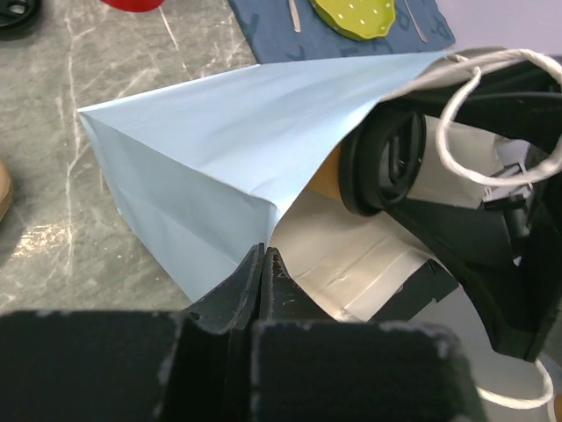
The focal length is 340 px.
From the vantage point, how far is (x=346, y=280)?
23.6 cm

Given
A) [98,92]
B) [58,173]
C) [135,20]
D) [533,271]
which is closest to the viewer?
[533,271]

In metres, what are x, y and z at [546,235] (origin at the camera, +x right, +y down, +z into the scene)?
(0.122, 0.010, 0.155)

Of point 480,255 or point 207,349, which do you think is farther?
point 480,255

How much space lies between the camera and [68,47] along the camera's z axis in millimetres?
366

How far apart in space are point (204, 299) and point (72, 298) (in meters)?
0.302

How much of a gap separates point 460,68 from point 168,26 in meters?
0.375

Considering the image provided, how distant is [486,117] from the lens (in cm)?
15.5

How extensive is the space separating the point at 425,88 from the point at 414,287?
0.406m

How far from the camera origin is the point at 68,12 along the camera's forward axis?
373 mm

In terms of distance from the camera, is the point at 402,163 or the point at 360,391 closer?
the point at 360,391

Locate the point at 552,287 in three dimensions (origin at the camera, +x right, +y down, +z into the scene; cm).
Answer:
(11.4, 3.1, 14.2)

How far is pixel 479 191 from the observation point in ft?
0.812

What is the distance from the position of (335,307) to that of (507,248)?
0.106 m

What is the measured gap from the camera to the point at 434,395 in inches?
1.14

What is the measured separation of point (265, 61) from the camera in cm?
47.2

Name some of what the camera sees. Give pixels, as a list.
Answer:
- white string handle (443, 136)
- paper bag (228, 132)

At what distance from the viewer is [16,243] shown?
0.312 metres
